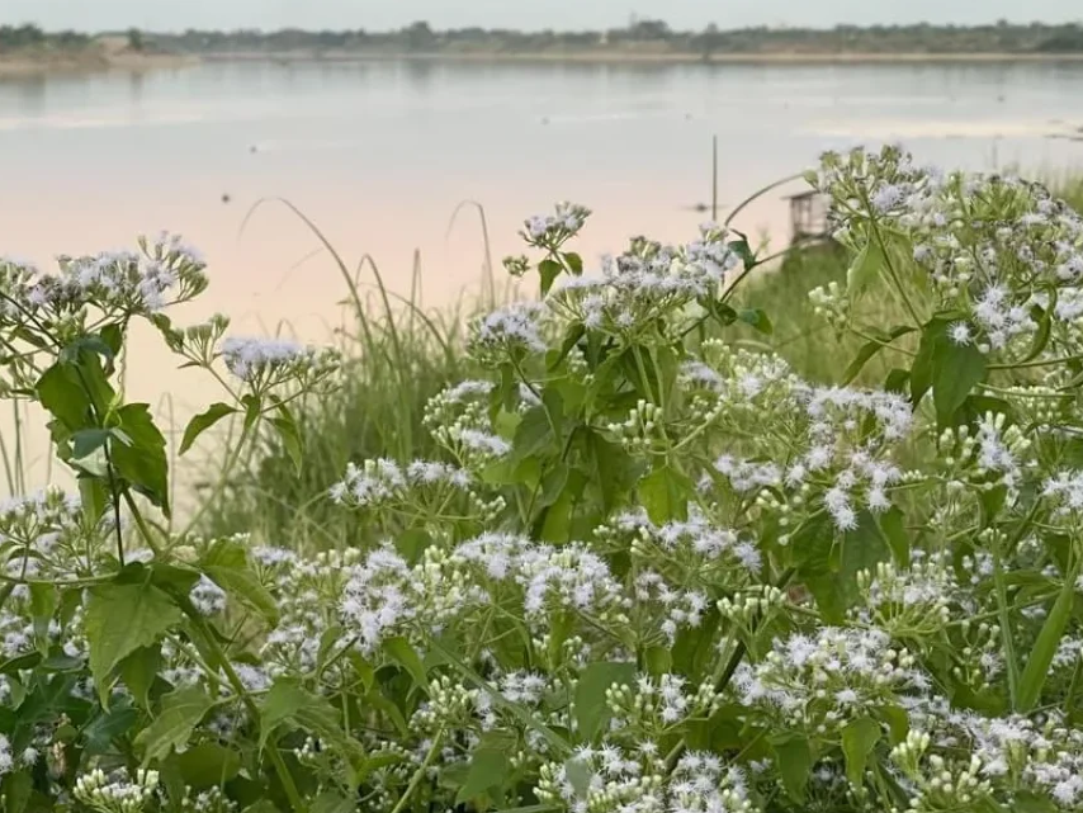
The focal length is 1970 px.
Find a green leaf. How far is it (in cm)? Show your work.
Position in the image: (1044, 651)
Endpoints: (1021, 712), (1070, 573)
Apparent span = √((1070 − 1021)² + (712 − 573)²) = 147 px
Actual span ≈ 6.7 cm
Depth = focal length × actual span ÷ apparent span = 1970 × 6.7 ÷ 147 = 89.8 cm
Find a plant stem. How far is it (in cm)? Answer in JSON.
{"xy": [272, 751], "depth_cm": 94.5}
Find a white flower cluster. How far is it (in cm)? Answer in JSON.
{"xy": [53, 305], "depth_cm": 88.6}
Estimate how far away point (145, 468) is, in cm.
87.4
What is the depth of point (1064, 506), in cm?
94.2
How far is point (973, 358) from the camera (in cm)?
95.9
